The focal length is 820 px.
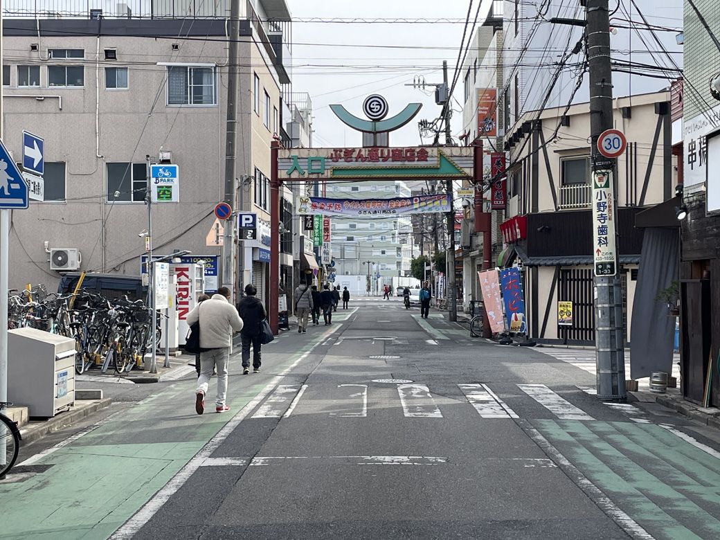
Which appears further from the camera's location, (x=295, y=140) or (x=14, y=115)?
(x=295, y=140)

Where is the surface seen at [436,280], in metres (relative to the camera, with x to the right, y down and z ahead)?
(6.44, 0.84, 69.38)

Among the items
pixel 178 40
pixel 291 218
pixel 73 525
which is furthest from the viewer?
pixel 291 218

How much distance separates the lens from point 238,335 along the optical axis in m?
27.7

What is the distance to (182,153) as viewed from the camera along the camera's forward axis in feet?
105

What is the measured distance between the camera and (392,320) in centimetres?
4209

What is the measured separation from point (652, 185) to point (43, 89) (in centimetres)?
2255

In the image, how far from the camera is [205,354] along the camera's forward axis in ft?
39.1

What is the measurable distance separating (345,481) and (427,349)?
1541 cm

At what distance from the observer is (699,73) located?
42.6 ft

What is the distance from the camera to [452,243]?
4206 cm

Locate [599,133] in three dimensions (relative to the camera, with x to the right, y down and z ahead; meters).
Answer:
(3.98, -2.27, 13.67)

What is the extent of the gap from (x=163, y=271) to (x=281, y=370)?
11.4 ft

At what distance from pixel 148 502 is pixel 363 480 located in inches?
75.2

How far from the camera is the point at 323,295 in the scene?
37750 millimetres

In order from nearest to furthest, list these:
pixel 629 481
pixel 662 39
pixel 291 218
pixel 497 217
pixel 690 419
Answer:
1. pixel 629 481
2. pixel 690 419
3. pixel 662 39
4. pixel 497 217
5. pixel 291 218

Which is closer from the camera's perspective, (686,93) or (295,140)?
(686,93)

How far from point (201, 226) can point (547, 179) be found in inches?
525

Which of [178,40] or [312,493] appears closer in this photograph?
[312,493]

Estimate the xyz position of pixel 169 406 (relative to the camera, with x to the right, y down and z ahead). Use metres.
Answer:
(-2.94, 2.10, 12.76)

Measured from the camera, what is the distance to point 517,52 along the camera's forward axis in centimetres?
3394

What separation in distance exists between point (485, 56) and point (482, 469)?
39047 millimetres

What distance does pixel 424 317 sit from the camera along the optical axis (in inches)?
1746
